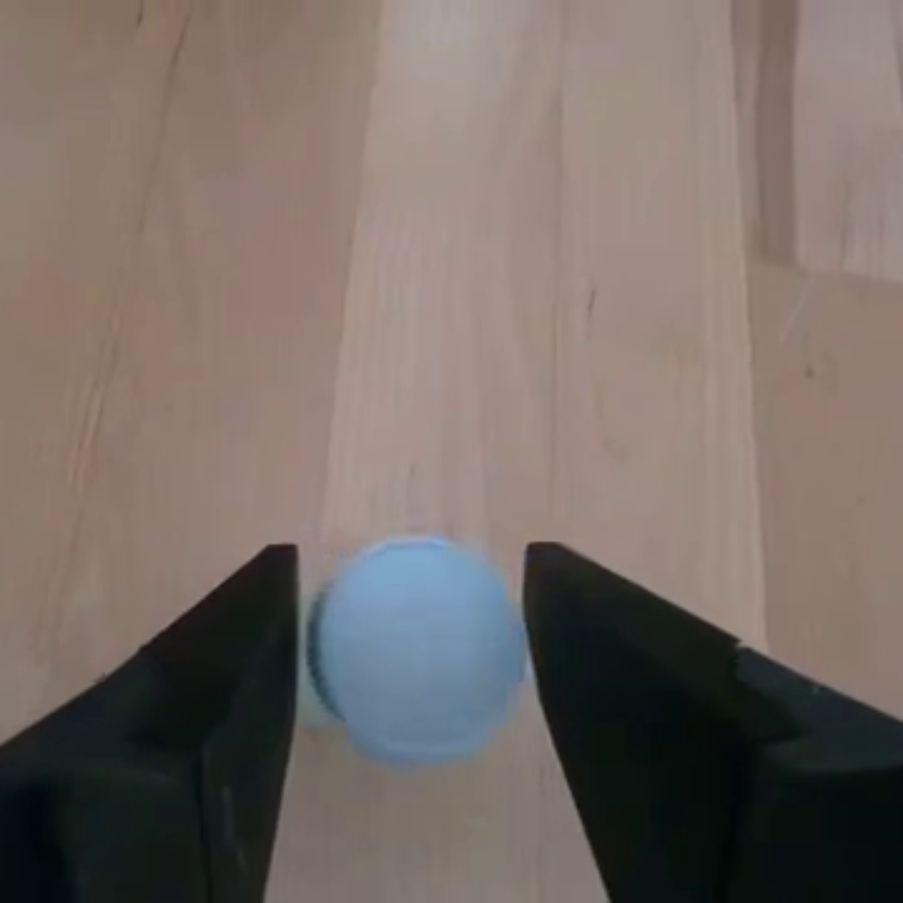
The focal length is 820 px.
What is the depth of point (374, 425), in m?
0.169
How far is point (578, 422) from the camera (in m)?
0.174
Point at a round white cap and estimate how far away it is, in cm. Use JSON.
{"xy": [415, 650], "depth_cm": 9.3}
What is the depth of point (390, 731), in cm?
9.1
